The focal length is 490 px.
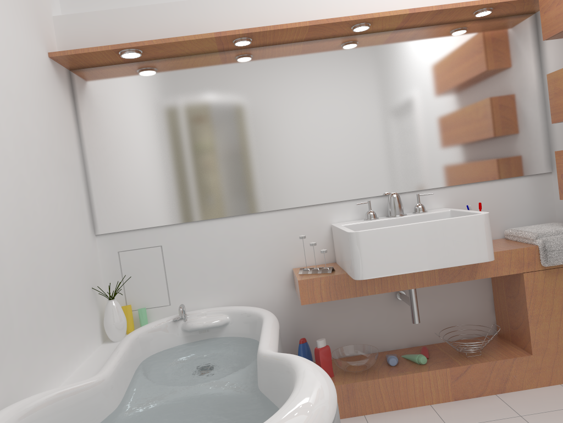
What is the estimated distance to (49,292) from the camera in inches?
78.8

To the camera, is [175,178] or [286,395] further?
[175,178]

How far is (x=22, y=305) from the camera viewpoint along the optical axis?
1771mm

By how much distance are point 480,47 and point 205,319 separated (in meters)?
2.10

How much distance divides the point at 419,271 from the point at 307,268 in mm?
592

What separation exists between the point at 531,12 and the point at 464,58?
0.45 meters

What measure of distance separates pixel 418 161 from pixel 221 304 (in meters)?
1.35

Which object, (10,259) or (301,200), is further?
(301,200)

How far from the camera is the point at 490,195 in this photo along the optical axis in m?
2.74

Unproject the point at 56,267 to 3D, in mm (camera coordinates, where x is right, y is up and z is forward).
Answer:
(-968, -241, 2101)

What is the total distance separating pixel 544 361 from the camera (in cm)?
243

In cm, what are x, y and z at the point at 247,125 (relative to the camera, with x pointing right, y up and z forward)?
(-18, 47, 265)

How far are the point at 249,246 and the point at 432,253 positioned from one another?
99cm

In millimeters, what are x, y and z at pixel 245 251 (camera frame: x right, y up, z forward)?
(-199, -220, 2689)

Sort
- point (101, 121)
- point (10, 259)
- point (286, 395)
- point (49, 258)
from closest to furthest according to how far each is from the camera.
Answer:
1. point (286, 395)
2. point (10, 259)
3. point (49, 258)
4. point (101, 121)

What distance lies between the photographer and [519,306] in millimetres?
2484

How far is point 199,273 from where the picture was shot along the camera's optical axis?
8.80 ft

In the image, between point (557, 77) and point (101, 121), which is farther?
point (101, 121)

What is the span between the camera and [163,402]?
182cm

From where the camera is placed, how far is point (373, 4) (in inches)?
99.5

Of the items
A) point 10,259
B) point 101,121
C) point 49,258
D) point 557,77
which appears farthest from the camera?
point 101,121

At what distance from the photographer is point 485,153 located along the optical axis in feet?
8.93

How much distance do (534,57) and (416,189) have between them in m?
0.99
